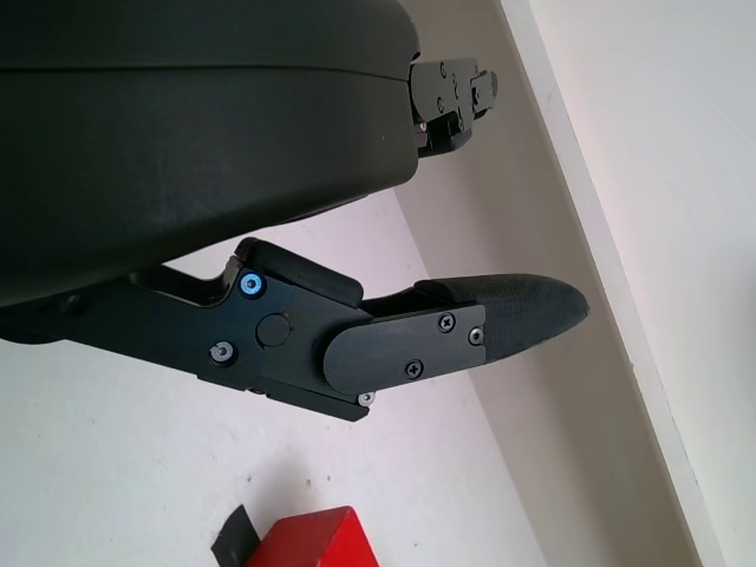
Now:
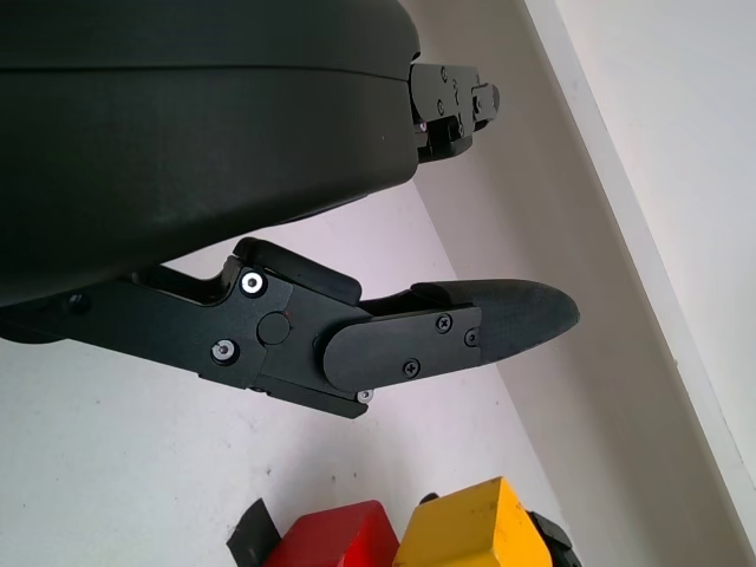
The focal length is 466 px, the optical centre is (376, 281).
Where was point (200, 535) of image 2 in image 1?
[185, 542]
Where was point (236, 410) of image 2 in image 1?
[220, 421]
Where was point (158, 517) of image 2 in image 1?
[147, 528]
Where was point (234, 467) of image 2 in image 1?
[217, 476]
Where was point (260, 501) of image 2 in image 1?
[241, 507]
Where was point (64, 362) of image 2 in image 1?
[58, 384]
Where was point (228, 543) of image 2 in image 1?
[212, 548]
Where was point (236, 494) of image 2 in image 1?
[220, 501]
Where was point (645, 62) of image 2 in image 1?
[616, 79]
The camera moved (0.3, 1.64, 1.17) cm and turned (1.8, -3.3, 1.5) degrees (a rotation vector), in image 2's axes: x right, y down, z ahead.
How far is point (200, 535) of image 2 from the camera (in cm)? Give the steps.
In image 1: (185, 542)
Lens distortion: small
Corrected for the turn = (185, 542) rotated by (-1.8, 3.3, -1.5) degrees = (219, 560)
Disparity in y = 560 - 535 = 25 px
Pixels from centre = 560 - 281 = 279 px
Depth = (focal length × move down - pixels from centre × move ahead) / disparity = (466 × 1.64 - 279 × 1.17) / 25 = (764.24 - 326.43) / 25 = 437.81 / 25 = 17.5 cm
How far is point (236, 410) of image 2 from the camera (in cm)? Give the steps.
In image 1: (220, 421)
Lens distortion: small
Corrected for the turn = (220, 421) rotated by (-1.8, 3.3, -1.5) degrees = (252, 438)
Disparity in y = 438 - 410 = 28 px
Pixels from centre = 438 - 281 = 157 px
Depth = (focal length × move down - pixels from centre × move ahead) / disparity = (466 × 1.64 - 157 × 1.17) / 28 = (764.24 - 183.69) / 28 = 580.55 / 28 = 20.7 cm
